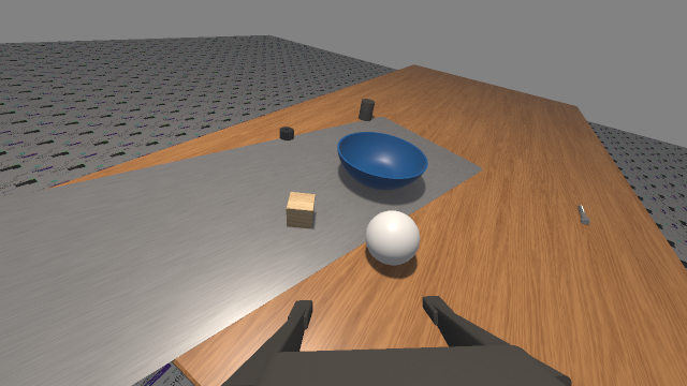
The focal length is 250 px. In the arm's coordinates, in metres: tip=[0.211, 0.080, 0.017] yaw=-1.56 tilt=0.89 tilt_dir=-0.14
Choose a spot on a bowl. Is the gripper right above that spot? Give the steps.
Bowl: at (381, 160)
Where the gripper would land if it went straight down: (348, 351)
Error right in the picture ≈ 0.065 m
Error up in the picture ≈ 0.292 m
Picture right, in the arm's axes = (cos(yaw), sin(yaw)) = (cos(-1.56), sin(-1.56)) = (0.011, -1.000)
Picture up, in the arm's axes = (-sin(yaw), cos(yaw)) = (1.000, 0.011)
Move = error right × picture right + error up × picture up = 0.065 × (0.011, -1.000) + 0.292 × (1.000, 0.011) = (0.293, -0.062) m
Target = tip + move = (0.211, 0.080) + (0.293, -0.062) = (0.504, 0.018) m
Distance to move = √(0.293² + (-0.062)²) = 0.299 m
Lined up (within 0.02 m)? 0.299 ≥ 0.02, so no
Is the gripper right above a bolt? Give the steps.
Bolt: at (583, 216)
Where the gripper would land if it went straight down: (348, 351)
Error right in the picture ≈ 0.373 m
Error up in the picture ≈ 0.197 m
Picture right, in the arm's axes = (cos(yaw), sin(yaw)) = (cos(-1.56), sin(-1.56)) = (0.011, -1.000)
Picture up, in the arm's axes = (-sin(yaw), cos(yaw)) = (1.000, 0.011)
Move = error right × picture right + error up × picture up = 0.373 × (0.011, -1.000) + 0.197 × (1.000, 0.011) = (0.201, -0.371) m
Target = tip + move = (0.211, 0.080) + (0.201, -0.371) = (0.412, -0.291) m
Distance to move = √(0.201² + (-0.371)²) = 0.422 m
Lined up (within 0.02 m)? 0.422 ≥ 0.02, so no
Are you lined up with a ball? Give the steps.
Ball: at (392, 237)
Where the gripper would land if it went straight down: (348, 351)
Error right in the picture ≈ 0.037 m
Error up in the picture ≈ 0.082 m
Picture right, in the arm's axes = (cos(yaw), sin(yaw)) = (cos(-1.56), sin(-1.56)) = (0.011, -1.000)
Picture up, in the arm's axes = (-sin(yaw), cos(yaw)) = (1.000, 0.011)
Move = error right × picture right + error up × picture up = 0.037 × (0.011, -1.000) + 0.082 × (1.000, 0.011) = (0.082, -0.036) m
Target = tip + move = (0.211, 0.080) + (0.082, -0.036) = (0.293, 0.044) m
Distance to move = √(0.082² + (-0.036)²) = 0.090 m
Lined up (within 0.02 m)? 0.090 ≥ 0.02, so no
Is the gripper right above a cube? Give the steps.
Cube: at (300, 210)
Where the gripper would land if it went straight down: (348, 351)
Error right in the picture ≈ -0.056 m
Error up in the picture ≈ 0.129 m
Picture right, in the arm's axes = (cos(yaw), sin(yaw)) = (cos(-1.56), sin(-1.56)) = (0.011, -1.000)
Picture up, in the arm's axes = (-sin(yaw), cos(yaw)) = (1.000, 0.011)
Move = error right × picture right + error up × picture up = -0.056 × (0.011, -1.000) + 0.129 × (1.000, 0.011) = (0.128, 0.057) m
Target = tip + move = (0.211, 0.080) + (0.128, 0.057) = (0.339, 0.137) m
Distance to move = √(0.128² + 0.057²) = 0.140 m
Lined up (within 0.02 m)? 0.140 ≥ 0.02, so no
